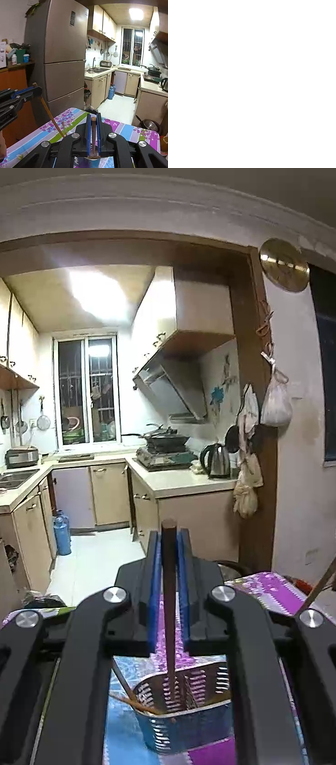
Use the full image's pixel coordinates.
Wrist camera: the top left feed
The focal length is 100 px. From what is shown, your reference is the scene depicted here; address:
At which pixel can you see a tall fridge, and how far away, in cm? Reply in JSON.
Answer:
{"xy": [63, 53], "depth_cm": 87.8}

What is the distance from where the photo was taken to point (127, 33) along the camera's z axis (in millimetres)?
2748

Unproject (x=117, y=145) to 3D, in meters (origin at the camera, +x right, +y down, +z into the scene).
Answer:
(0.024, 0.044, 0.058)

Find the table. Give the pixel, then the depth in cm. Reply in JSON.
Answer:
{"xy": [32, 138], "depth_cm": 47.5}

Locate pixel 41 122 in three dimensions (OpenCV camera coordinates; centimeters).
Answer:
(-52.8, 45.4, 105.3)

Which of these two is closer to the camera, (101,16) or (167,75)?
(167,75)

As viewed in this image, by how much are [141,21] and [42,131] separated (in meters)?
3.147

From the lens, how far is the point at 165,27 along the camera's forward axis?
829mm

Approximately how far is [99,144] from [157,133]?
711 millimetres

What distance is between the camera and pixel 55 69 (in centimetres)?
85.1

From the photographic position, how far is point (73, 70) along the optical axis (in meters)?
1.045

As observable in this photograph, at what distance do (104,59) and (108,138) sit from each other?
3.317m

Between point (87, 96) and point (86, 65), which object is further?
point (86, 65)

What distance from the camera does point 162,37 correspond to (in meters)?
1.098

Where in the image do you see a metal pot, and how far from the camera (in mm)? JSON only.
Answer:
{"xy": [149, 125], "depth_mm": 1153}

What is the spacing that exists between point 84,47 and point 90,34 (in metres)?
1.248

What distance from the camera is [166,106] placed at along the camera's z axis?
38.05 inches

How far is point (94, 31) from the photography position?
1.740m

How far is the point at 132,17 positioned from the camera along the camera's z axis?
1.904 meters
